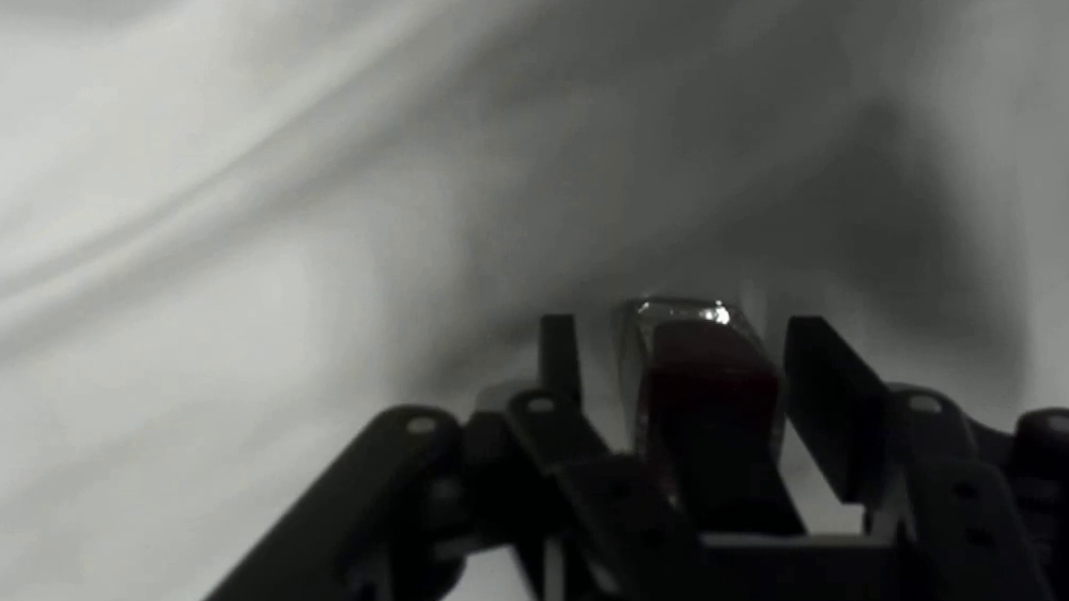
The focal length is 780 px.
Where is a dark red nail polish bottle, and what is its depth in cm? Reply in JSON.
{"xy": [714, 372], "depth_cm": 13.8}
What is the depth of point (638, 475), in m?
0.099
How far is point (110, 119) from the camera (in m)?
0.175
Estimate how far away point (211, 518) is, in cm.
19.9
